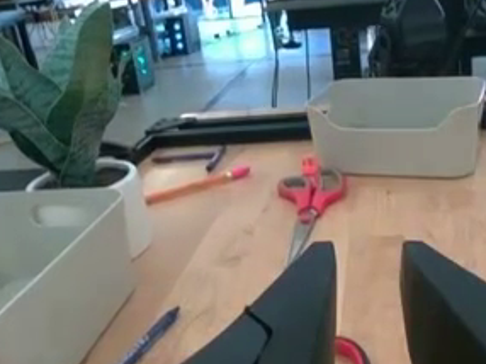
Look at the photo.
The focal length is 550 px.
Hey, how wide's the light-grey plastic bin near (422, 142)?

17.7 cm

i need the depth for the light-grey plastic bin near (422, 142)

56.6 cm

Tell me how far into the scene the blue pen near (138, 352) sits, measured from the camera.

36.8 cm

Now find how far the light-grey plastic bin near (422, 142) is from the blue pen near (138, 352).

33.8 cm

